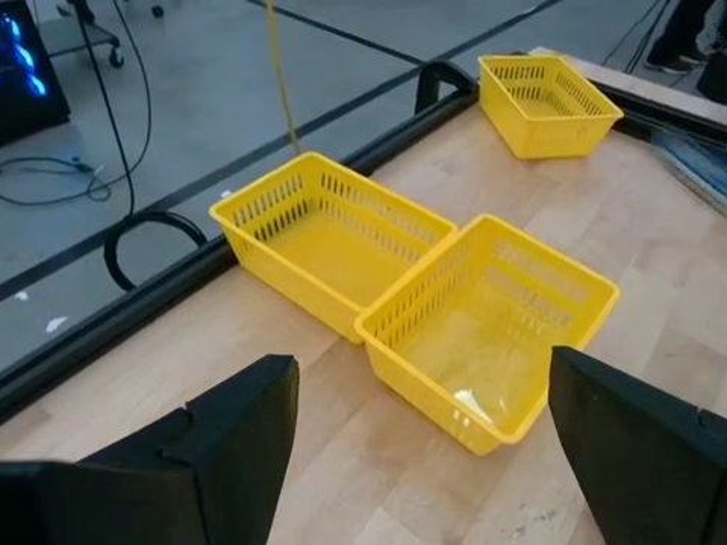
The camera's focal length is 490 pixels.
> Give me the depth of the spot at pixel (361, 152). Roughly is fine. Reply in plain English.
Maybe 0.5 meters.
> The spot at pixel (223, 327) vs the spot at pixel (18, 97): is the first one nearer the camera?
yes
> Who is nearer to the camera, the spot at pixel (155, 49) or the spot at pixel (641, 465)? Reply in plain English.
The spot at pixel (641, 465), I think.
